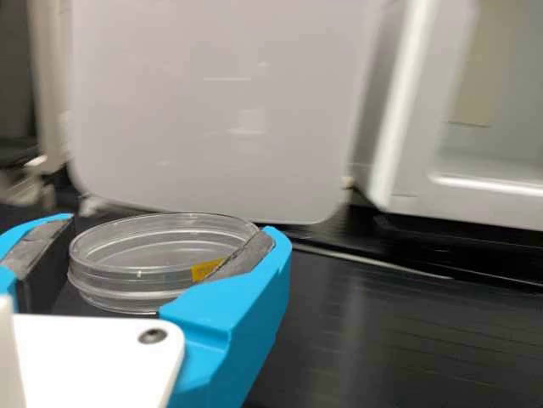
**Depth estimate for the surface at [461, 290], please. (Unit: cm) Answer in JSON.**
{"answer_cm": 29}

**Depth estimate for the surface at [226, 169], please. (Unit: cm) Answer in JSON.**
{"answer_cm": 37}

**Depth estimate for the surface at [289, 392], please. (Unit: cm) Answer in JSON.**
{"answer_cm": 18}

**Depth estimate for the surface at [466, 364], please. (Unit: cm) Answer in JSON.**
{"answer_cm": 21}

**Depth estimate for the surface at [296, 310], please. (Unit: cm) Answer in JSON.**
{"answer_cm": 24}

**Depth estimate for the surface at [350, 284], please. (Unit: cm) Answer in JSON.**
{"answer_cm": 28}

